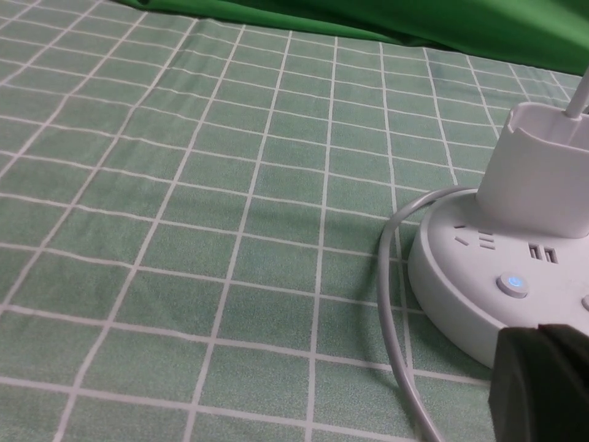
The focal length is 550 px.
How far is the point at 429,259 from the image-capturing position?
11.45 inches

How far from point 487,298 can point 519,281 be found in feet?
0.07

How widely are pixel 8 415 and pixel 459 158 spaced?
345mm

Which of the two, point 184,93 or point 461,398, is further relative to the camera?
point 184,93

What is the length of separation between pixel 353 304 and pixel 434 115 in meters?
0.25

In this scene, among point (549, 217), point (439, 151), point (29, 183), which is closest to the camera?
point (549, 217)

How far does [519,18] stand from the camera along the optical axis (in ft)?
1.88

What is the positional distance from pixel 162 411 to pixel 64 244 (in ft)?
0.39

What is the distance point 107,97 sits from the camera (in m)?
0.43

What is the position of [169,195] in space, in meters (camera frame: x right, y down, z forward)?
(-0.077, -0.016, 0.349)

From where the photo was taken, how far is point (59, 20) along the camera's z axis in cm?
53.1

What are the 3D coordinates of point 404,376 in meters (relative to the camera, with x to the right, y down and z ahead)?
(0.052, 0.074, 0.259)

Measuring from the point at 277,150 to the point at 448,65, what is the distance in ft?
0.89

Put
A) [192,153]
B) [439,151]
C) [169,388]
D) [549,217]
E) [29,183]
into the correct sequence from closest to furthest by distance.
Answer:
[169,388], [549,217], [29,183], [192,153], [439,151]

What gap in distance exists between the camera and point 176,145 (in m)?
0.39

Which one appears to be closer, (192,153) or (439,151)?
(192,153)

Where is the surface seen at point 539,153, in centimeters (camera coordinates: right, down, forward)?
(13.0, -3.6, 28.8)

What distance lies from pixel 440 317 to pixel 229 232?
0.13m

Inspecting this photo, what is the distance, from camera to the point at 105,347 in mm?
257

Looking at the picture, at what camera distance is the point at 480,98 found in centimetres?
52.4

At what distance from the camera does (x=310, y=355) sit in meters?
0.27

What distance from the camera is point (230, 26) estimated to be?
0.58 metres

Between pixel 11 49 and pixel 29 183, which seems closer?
pixel 29 183
